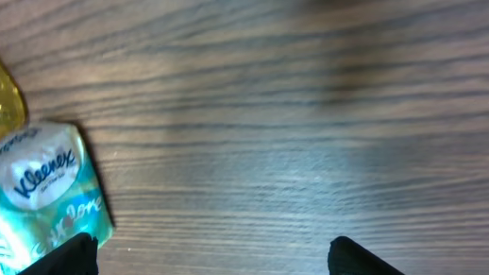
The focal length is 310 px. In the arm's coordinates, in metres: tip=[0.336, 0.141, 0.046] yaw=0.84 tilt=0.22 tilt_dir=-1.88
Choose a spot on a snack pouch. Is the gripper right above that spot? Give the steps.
Snack pouch: at (23, 191)
Spot straight below the gripper: (244, 158)
Offset right in the image: about -0.083 m
Offset up in the image: about -0.002 m
Image right, in the arm's axes = (cos(yaw), sin(yaw)) = (cos(0.84), sin(0.84)) = (0.667, 0.745)
Image up, in the arm's axes = (-sin(yaw), cos(yaw)) = (-0.745, 0.667)
Move = offset right * image right + offset up * image up = -0.083 * (0.667, 0.745) + (-0.002) * (-0.745, 0.667) = (-0.054, -0.063) m
Goal = tip + move = (0.336, 0.141) + (-0.054, -0.063) = (0.282, 0.078) m
Length of the move = sqrt((-0.054)^2 + (-0.063)^2) = 0.083 m
Lined up (within 0.02 m)? 0.083 >= 0.02, so no
